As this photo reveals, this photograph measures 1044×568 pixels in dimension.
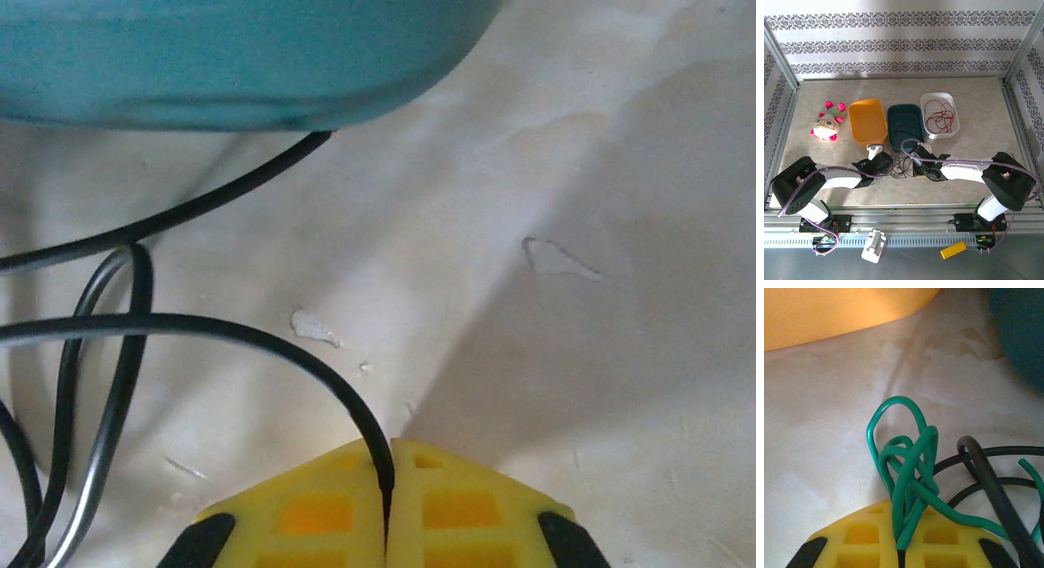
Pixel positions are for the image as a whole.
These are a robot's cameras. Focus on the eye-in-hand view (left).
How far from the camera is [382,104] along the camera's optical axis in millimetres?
98

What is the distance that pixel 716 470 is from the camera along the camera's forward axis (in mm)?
88

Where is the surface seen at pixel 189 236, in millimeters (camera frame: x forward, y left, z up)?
(104, 42, 12)

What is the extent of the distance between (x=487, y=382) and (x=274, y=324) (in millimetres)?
47

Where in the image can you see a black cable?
(236, 331)

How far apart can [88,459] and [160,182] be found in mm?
66

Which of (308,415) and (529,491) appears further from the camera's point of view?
(308,415)

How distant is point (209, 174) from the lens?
10.4 cm

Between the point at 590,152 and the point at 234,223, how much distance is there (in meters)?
0.08

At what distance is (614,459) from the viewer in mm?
90

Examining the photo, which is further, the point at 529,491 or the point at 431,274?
the point at 431,274

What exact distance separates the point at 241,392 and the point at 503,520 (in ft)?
0.20

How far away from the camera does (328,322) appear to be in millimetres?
99

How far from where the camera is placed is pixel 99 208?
0.353 ft

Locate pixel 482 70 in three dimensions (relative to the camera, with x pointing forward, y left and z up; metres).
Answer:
(0.097, -0.022, 0.046)

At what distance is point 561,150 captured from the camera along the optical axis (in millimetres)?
94

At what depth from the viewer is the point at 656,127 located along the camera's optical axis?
0.301 ft
